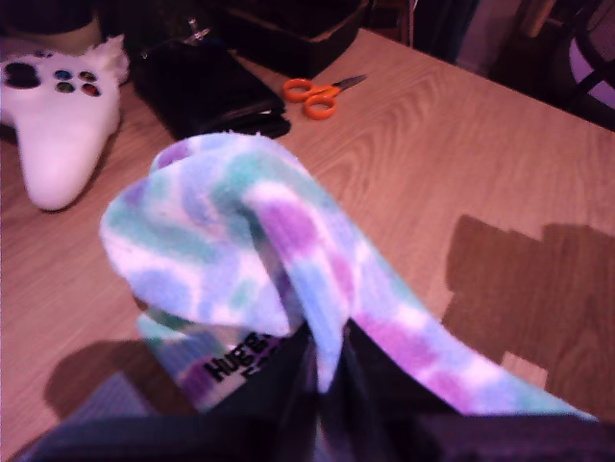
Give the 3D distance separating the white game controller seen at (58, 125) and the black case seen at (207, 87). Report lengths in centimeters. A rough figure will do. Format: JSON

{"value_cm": 11}

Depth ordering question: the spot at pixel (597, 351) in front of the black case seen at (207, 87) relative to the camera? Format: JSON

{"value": true}

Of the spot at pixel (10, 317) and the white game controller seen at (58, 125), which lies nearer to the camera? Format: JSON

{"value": "spot at pixel (10, 317)"}

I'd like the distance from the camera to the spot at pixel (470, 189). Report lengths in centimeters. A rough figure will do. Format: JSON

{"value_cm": 35}

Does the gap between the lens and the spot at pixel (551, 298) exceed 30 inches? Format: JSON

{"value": false}

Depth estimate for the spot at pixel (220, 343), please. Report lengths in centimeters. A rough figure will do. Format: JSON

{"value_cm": 22}

